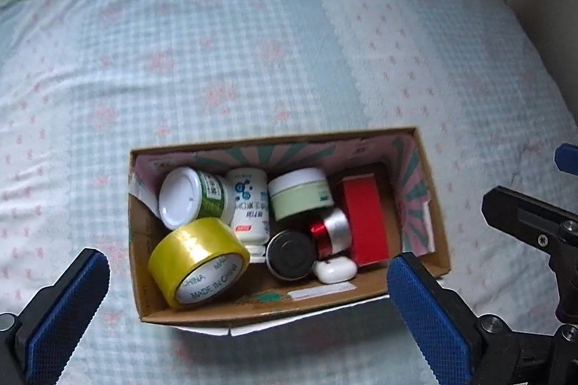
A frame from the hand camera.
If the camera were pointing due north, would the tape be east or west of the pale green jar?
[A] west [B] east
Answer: A
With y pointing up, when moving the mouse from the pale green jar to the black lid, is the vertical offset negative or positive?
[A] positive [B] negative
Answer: B
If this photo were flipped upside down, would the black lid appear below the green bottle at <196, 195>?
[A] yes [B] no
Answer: B
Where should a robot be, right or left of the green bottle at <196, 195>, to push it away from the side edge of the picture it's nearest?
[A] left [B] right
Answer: A
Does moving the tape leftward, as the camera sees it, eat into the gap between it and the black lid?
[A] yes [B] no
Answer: B
